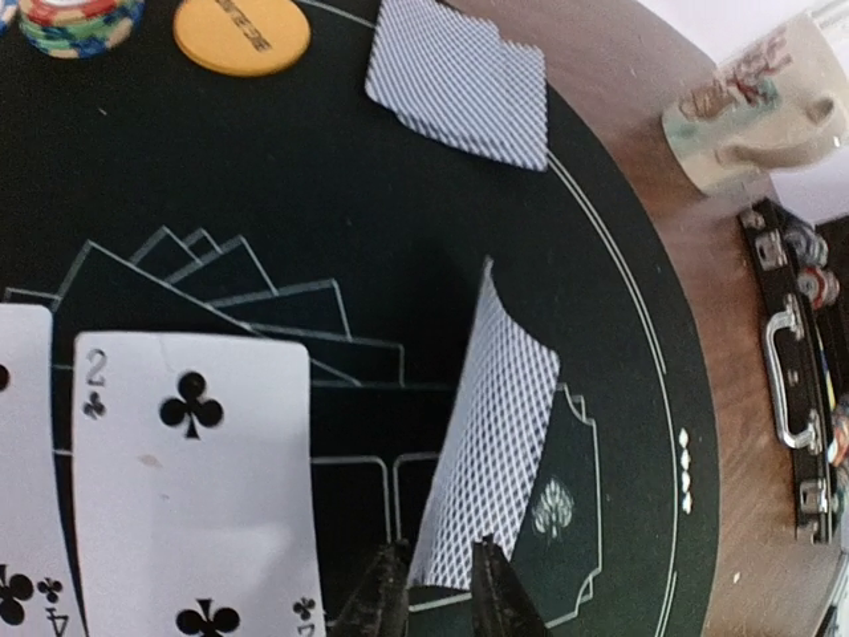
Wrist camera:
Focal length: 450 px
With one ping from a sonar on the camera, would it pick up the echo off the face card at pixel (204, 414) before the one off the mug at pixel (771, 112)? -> yes
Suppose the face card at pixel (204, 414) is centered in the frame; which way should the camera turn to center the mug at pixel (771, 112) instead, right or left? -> right
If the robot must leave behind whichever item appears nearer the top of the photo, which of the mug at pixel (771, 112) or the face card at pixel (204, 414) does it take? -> the face card
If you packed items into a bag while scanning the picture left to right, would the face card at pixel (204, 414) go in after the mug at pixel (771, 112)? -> no
